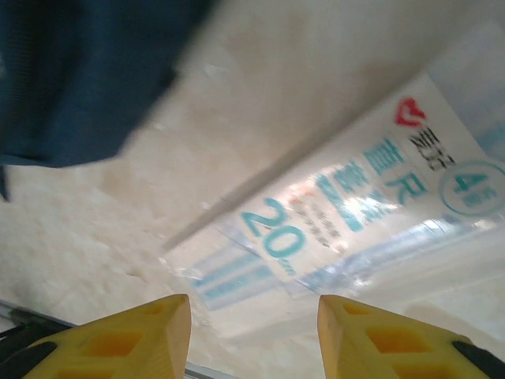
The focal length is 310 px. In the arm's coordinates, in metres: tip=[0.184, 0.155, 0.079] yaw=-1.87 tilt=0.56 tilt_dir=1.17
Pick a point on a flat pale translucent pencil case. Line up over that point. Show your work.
Flat pale translucent pencil case: at (347, 220)
Going straight down, the gripper lands at: (332, 217)
Gap right in the image ≈ 0.007 m
Gap up in the image ≈ 0.000 m
Image right, in the arm's axes = (cos(yaw), sin(yaw)) = (cos(-1.87), sin(-1.87)) = (-0.295, -0.956)
Image up, in the arm's axes = (-sin(yaw), cos(yaw)) = (0.956, -0.295)
Move = gap right · image right + gap up · image up = 0.007 · (-0.295, -0.956) + 0.000 · (0.956, -0.295) = (-0.002, -0.007) m
Goal = tip + move = (0.184, 0.155) + (-0.002, -0.007) = (0.182, 0.148) m
Length of the move = √((-0.002)² + (-0.007)²) = 0.007 m
Lined up before the move (within 0.02 m)? 0.007 < 0.02, so yes
